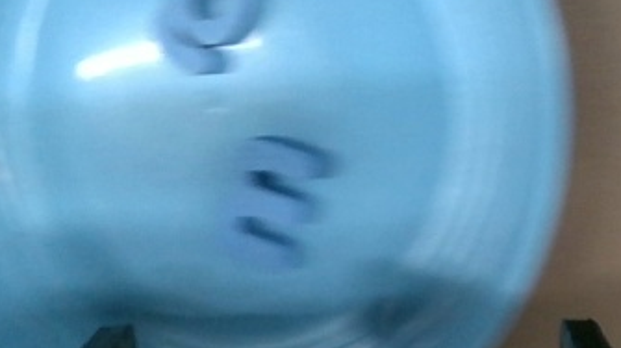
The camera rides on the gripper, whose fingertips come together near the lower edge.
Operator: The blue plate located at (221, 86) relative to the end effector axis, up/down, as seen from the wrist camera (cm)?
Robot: 5.0 cm up
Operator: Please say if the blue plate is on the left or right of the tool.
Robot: left
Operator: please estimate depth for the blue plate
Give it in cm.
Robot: 20.5 cm
